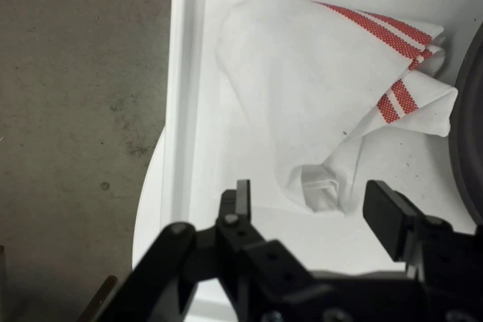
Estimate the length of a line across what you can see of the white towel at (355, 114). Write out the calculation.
Actual size ≈ 19.4 cm
Edges: (234, 91), (448, 132)
Apparent size = √((448 − 234)² + (132 − 91)²) = 218 px
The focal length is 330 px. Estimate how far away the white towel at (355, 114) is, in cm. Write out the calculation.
Depth = focal length × actual size / apparent size = 330 × 19.4 / 218 = 29.4 cm
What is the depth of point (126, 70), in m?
1.042
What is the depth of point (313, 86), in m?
0.311
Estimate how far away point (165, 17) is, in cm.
98.6
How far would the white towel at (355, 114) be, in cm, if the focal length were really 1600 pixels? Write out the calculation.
Depth = focal length × actual size / apparent size = 1600 × 19.4 / 218 = 142.4 cm
